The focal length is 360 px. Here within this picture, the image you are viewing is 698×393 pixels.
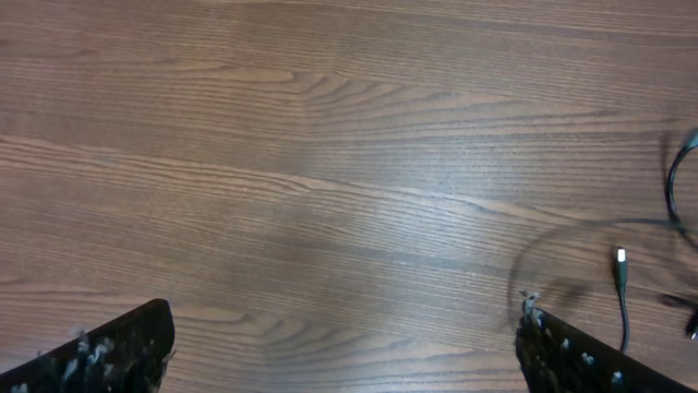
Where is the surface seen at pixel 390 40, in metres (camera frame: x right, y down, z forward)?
(0.048, -0.186, 0.422)

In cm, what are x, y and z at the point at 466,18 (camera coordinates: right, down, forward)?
(13.8, -21.4, 42.0)

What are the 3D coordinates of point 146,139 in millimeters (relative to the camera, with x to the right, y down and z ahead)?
(-245, -70, 423)

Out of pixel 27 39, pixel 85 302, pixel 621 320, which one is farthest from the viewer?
pixel 27 39

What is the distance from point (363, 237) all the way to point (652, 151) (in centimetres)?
33.9

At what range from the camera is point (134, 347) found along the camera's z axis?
0.078 m

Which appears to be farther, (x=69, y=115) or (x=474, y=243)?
(x=69, y=115)

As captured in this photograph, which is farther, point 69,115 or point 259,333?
point 69,115

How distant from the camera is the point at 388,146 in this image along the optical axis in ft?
1.340

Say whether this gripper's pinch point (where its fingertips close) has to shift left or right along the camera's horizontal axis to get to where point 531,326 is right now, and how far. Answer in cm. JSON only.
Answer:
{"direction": "right", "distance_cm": 4.7}

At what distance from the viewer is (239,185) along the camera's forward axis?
412mm

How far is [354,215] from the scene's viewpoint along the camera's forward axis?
40.2 cm

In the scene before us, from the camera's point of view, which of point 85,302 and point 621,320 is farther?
point 85,302

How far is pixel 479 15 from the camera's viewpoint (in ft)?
1.378

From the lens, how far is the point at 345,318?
0.392 m

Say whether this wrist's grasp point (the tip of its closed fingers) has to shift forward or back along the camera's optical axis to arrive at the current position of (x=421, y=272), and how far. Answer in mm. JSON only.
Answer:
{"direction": "forward", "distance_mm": 297}

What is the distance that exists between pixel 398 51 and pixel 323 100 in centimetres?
10.7

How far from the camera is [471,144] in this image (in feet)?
1.326

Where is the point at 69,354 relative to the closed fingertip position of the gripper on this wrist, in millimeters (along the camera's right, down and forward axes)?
(-49, -6, -33)

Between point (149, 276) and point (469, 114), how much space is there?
41.4 centimetres

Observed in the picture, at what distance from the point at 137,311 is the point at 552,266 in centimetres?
41.1

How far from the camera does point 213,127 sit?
42.0 centimetres

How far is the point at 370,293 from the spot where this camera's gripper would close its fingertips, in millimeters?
307

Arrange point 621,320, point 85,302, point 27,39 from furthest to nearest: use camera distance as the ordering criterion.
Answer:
point 27,39 > point 85,302 > point 621,320

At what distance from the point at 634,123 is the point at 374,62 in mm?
304

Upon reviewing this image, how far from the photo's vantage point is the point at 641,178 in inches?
15.41

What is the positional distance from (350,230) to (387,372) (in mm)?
159
